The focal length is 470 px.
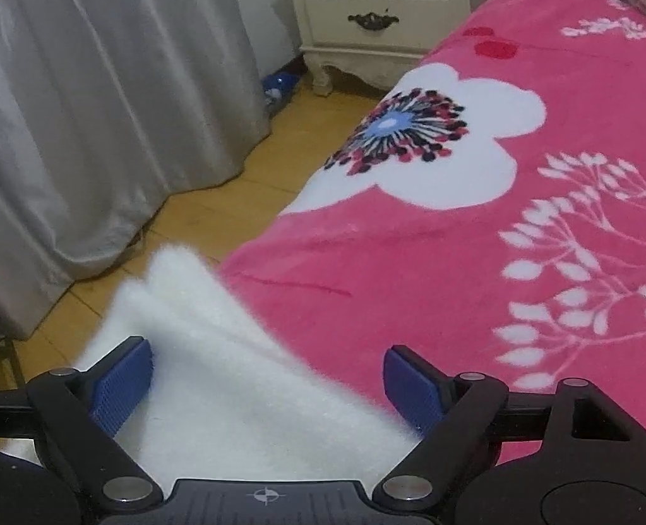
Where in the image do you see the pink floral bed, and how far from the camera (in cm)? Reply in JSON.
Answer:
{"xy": [583, 218], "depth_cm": 25.6}

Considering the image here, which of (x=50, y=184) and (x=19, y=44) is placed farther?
(x=50, y=184)

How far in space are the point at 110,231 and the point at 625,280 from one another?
1041 millimetres

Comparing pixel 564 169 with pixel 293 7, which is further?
pixel 293 7

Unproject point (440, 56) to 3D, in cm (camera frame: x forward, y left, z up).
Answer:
(43.2, -12.2, 20.2)

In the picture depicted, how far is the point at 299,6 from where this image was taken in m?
1.201

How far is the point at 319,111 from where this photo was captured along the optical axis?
133.4cm

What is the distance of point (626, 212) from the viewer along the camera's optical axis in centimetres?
25.3

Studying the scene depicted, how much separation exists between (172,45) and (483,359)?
1007 mm

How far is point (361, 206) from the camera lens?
0.961 ft

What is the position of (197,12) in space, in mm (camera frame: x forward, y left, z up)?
(1003, 291, 605)

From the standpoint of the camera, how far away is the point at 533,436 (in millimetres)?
92

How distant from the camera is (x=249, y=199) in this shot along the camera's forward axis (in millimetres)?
1116

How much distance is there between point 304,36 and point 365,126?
3.437ft

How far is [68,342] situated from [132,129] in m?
0.517

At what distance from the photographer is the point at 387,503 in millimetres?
63

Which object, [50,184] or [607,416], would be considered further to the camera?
[50,184]

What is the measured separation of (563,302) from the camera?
0.721ft
